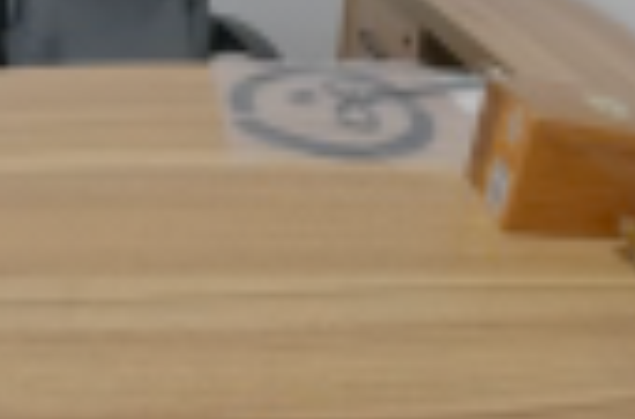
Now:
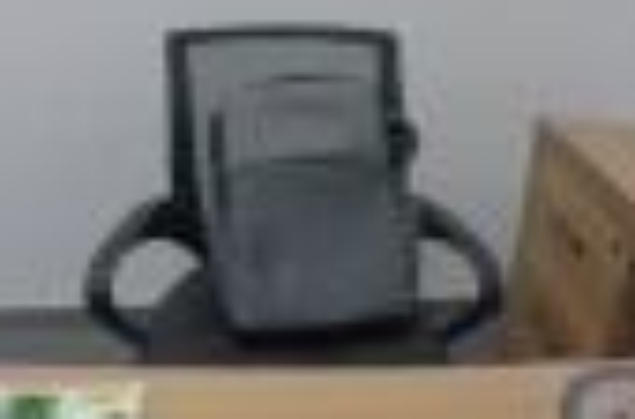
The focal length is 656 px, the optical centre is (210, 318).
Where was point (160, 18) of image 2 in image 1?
out of view
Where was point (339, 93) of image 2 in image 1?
out of view
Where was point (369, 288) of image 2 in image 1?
hidden
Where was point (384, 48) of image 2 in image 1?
out of view
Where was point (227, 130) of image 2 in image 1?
out of view
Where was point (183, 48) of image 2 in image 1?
out of view
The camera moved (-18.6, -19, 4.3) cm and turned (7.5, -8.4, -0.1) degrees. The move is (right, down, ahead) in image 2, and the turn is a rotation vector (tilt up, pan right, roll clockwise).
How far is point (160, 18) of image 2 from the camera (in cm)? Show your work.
Match in image 1: out of view, so can't triangulate
Depth ≈ 141.5 cm
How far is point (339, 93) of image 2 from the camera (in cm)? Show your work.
Match in image 1: out of view, so can't triangulate
Depth ≈ 100.9 cm
